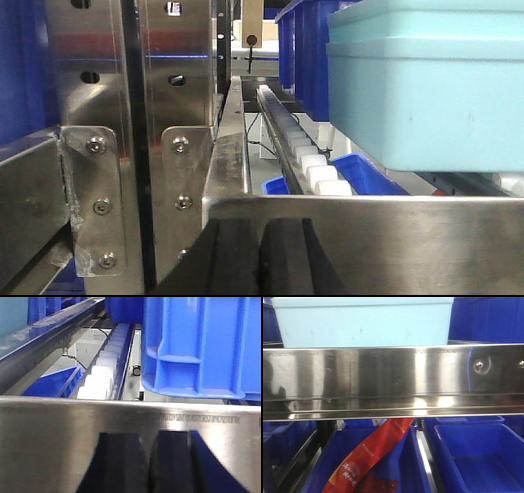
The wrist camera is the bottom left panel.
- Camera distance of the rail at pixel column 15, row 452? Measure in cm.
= 20.0
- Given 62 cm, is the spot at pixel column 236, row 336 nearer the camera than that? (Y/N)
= Y
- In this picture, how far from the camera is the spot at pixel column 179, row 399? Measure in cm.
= 27.9
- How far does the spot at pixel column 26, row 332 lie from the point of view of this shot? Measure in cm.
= 40.8
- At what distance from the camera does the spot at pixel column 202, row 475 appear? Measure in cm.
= 9.0
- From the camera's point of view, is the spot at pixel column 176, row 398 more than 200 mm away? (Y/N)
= Y
